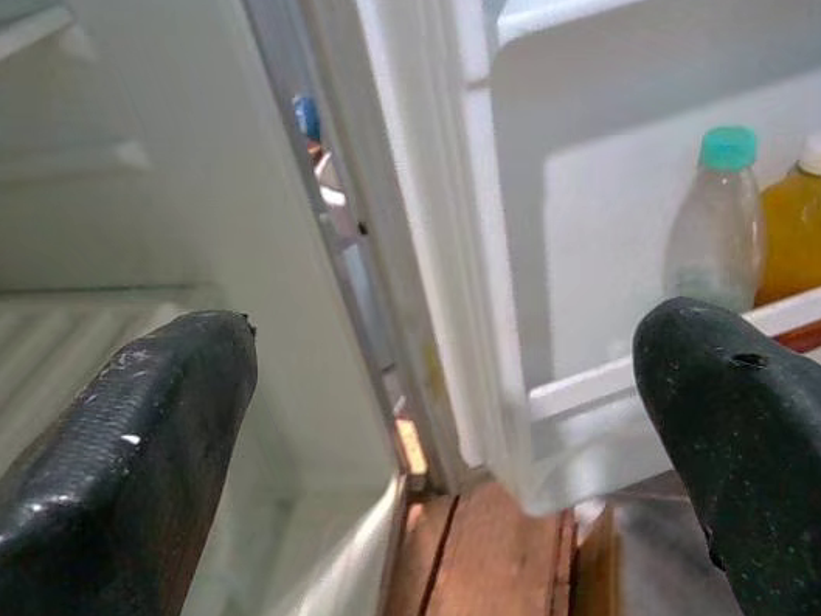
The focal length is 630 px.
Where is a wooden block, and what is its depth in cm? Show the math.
Pixel: (488, 615)
Edges: (438, 573), (551, 586)
Apparent size = √((551 - 438)² + (586 - 573)²) = 114 px
True size ≈ 9.2 cm
Depth = focal length · true size / apparent size = 630 · 9.2 / 114 = 50.8 cm
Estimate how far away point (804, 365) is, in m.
0.072
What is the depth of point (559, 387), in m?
0.362
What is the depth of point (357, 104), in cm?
31.9
